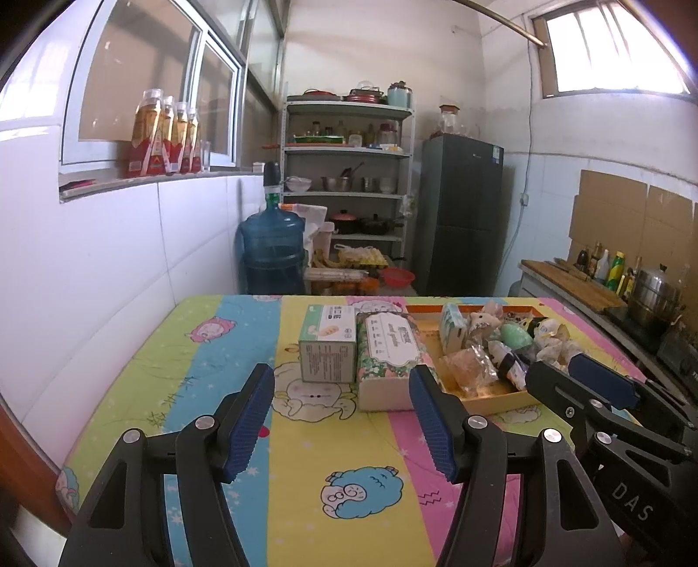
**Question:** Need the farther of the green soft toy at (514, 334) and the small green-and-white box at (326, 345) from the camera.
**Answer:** The green soft toy.

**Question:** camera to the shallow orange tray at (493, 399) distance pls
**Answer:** 25.7 centimeters.

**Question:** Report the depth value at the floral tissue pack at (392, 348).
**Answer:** 30.2 centimeters.

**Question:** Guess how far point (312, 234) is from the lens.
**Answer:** 145.1 centimeters.

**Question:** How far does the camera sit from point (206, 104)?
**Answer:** 73.3 centimeters.

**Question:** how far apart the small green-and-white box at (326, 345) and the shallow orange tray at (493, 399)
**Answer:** 20.5 centimeters.

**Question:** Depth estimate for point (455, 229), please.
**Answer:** 194.5 centimeters.

